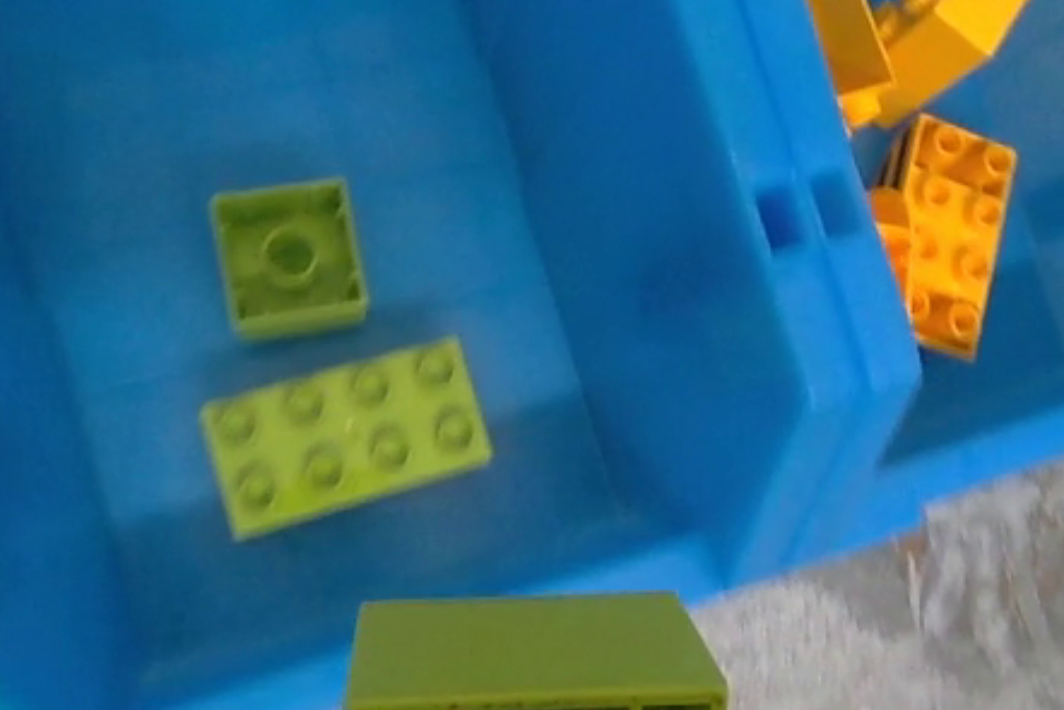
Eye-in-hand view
If the wrist camera were aimed at the orange bricks, which way should it pan to aim at the lime two-by-four, right or left?
left
Suppose two copies of the lime two-by-four slid sideways at the same speed in opposite directions. Which way, left or right, is the one that exits the photo last going?
right
Rotating the image by a half turn, which half holds the orange bricks, left or right?
left
After turning the picture upside down, would the green square brick near column 538, row 691 end up nearer the bottom edge than the orange bricks?
no
If you read the image row by row starting at the bottom edge, which of the orange bricks or the green square brick near column 538, row 691 comes up first?
the green square brick
Suppose the lime two-by-four were placed in the green square brick near column 538, row 691's spot. Would it appear larger in the camera image than it does now?
yes
